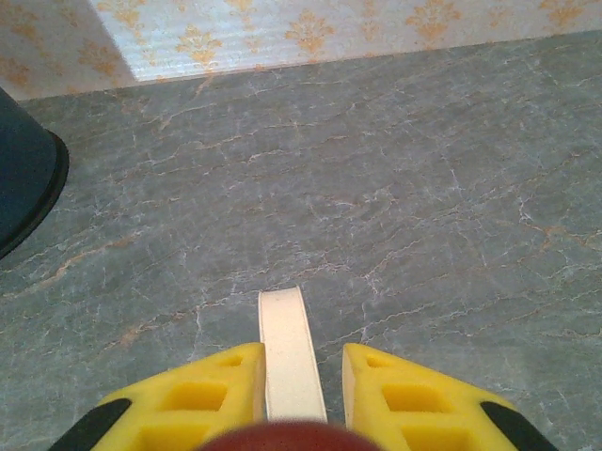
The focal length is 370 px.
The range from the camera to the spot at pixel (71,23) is 45.0 centimeters.
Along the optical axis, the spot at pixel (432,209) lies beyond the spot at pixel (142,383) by 25.7 centimeters.
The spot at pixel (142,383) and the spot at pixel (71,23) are 53.5 centimeters apart.
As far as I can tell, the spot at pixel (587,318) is 26.0 centimeters from the camera.
